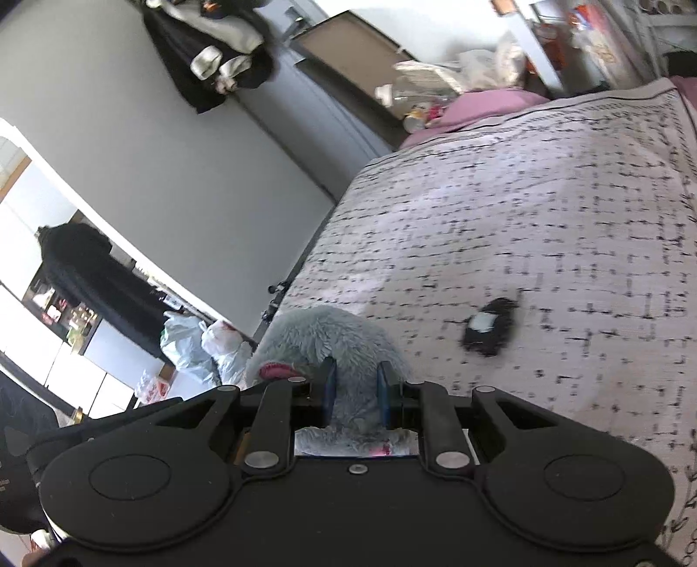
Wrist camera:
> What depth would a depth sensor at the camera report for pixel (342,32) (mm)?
I'd estimate 812 millimetres.
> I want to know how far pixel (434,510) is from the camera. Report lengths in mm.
44 millimetres.
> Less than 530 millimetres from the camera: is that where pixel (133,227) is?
no
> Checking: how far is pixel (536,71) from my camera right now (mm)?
I'd estimate 580 millimetres.
